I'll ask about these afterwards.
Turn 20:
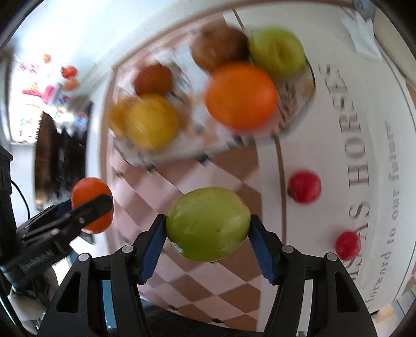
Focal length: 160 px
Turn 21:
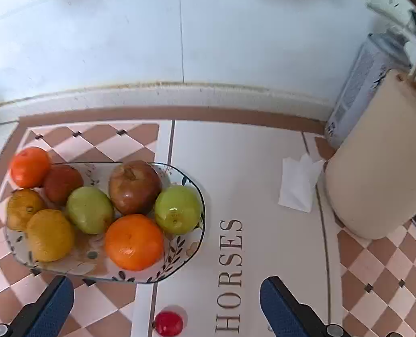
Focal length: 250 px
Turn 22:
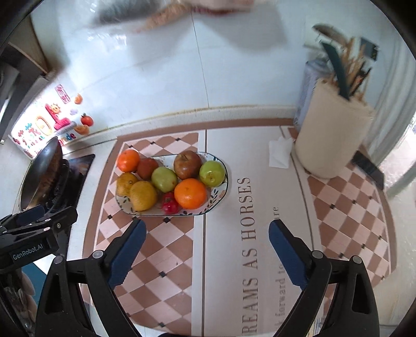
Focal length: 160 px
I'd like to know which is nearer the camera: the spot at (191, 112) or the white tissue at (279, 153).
The white tissue at (279, 153)
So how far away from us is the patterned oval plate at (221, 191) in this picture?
32.6 cm
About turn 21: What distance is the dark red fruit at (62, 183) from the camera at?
26.4 cm
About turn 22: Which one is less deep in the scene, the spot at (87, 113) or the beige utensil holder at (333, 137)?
The beige utensil holder at (333, 137)
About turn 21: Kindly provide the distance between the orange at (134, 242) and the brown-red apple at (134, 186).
6.2 cm
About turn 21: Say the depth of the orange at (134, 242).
23.0 cm
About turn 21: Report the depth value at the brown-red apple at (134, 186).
26.0 cm
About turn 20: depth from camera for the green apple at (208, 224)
8.6 cm
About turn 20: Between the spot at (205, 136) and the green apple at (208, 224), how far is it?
10.7 cm
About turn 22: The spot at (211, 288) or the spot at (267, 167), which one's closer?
The spot at (211, 288)
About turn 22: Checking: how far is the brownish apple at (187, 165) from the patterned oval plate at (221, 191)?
8.6 cm
